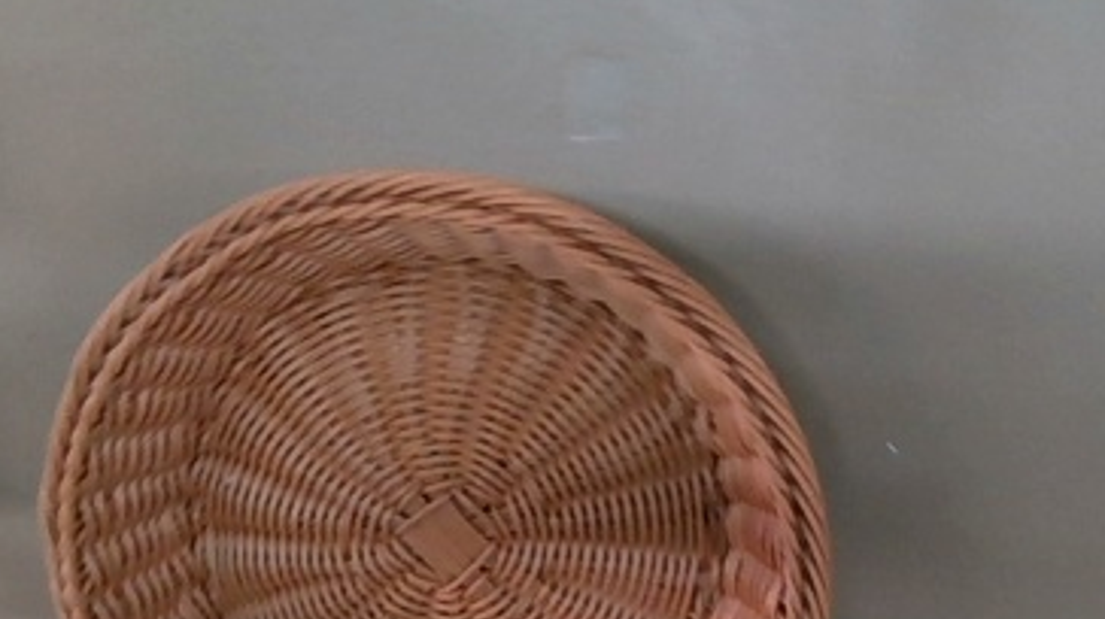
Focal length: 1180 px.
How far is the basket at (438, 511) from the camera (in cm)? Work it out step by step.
Real size ~ 29.3 cm
Edges: (50, 543), (827, 543)
Size in the image = 827 - 50 = 777 px
Depth = focal length * real size / size in the image = 1180 * 29.3 / 777 = 44.5 cm
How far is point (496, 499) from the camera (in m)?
0.473
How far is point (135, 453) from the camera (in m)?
0.461
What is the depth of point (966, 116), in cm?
43.8
